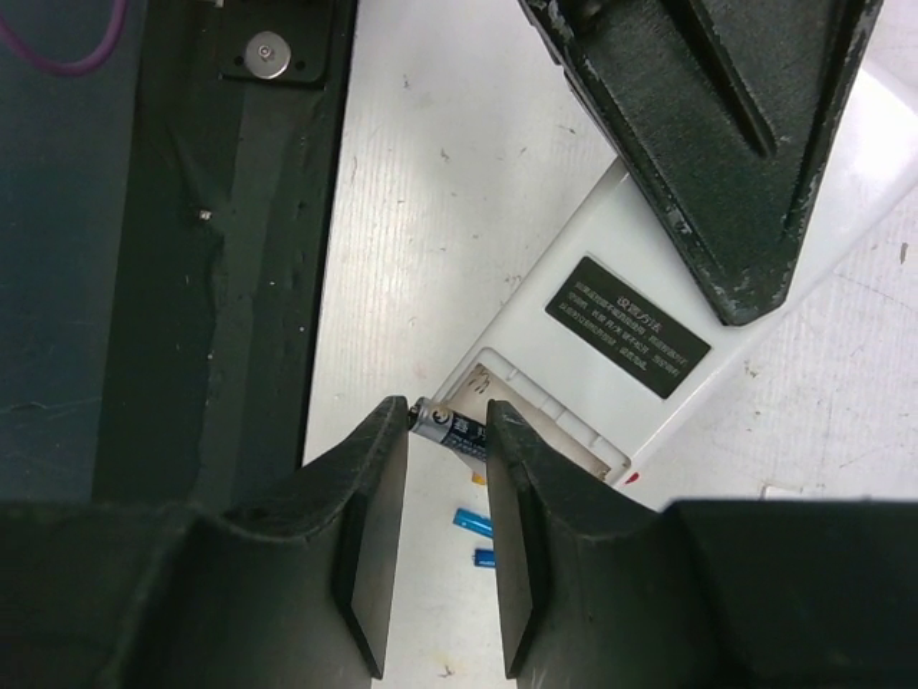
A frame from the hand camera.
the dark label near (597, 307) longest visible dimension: 4 cm
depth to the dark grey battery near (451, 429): 15 cm
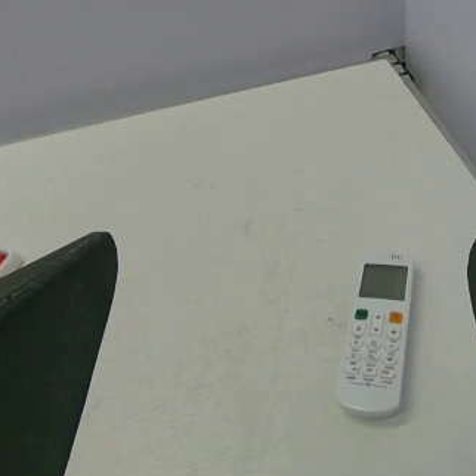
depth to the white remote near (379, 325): 44 cm
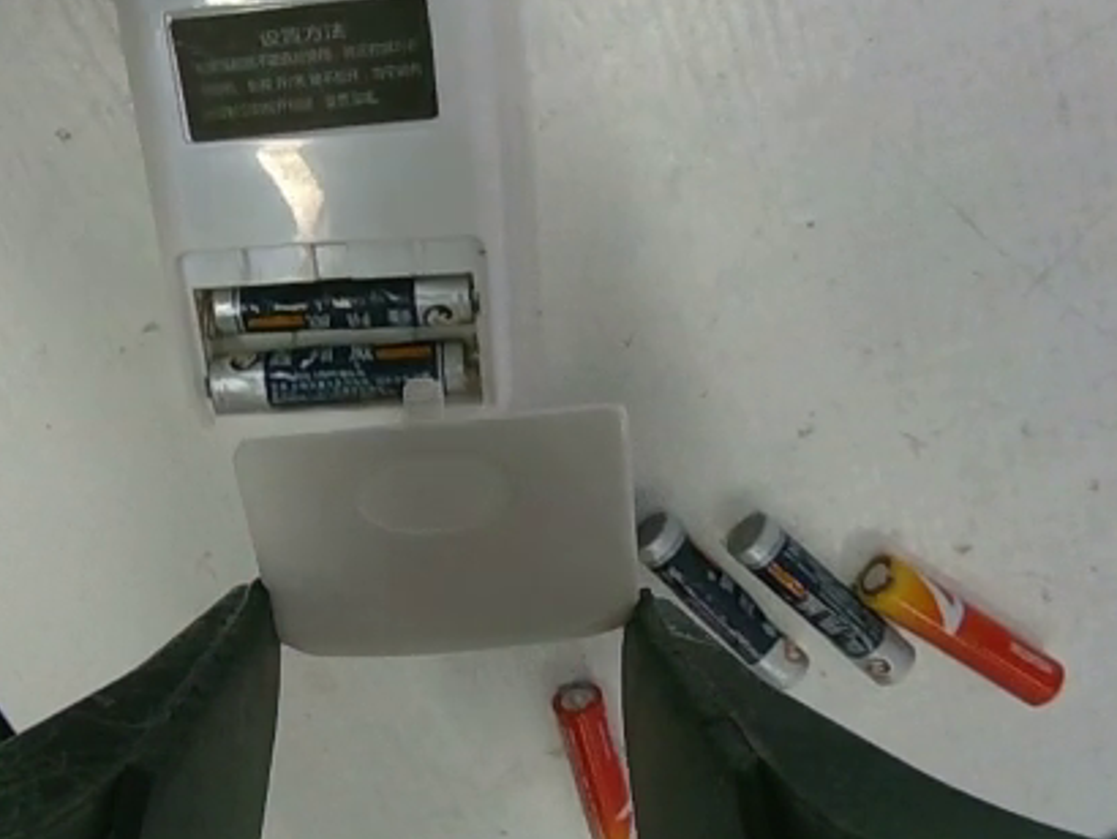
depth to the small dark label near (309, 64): 15 cm
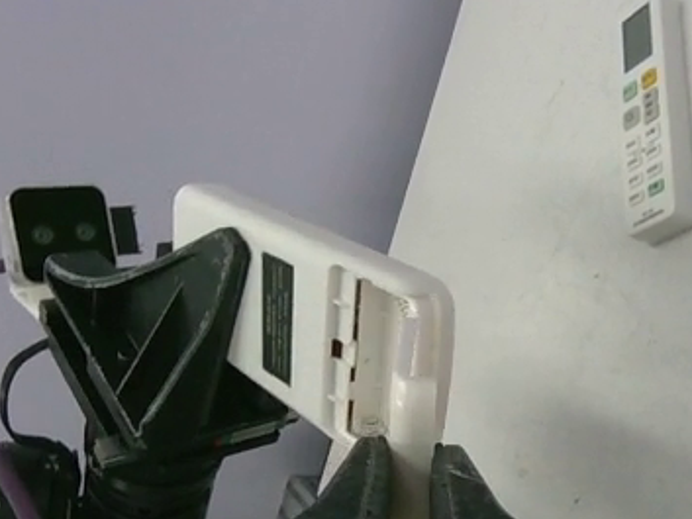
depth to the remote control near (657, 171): 41 cm
